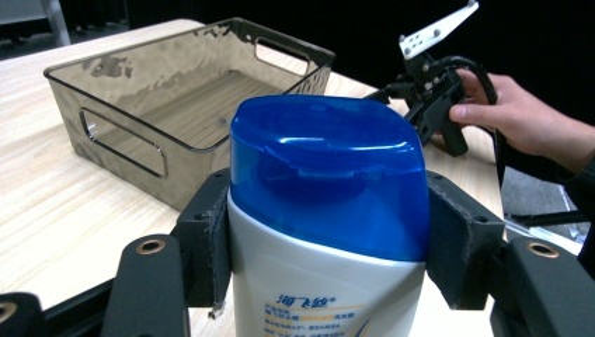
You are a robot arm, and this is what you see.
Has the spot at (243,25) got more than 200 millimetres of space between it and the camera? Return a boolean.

True

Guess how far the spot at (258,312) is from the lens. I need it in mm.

I'd estimate 81 millimetres.

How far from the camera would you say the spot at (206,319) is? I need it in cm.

Somewhere near 19 centimetres.

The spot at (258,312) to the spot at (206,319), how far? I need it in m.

Around 0.14 metres.

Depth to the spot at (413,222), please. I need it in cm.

About 8 centimetres from the camera.

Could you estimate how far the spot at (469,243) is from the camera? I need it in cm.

It's 7 centimetres away.

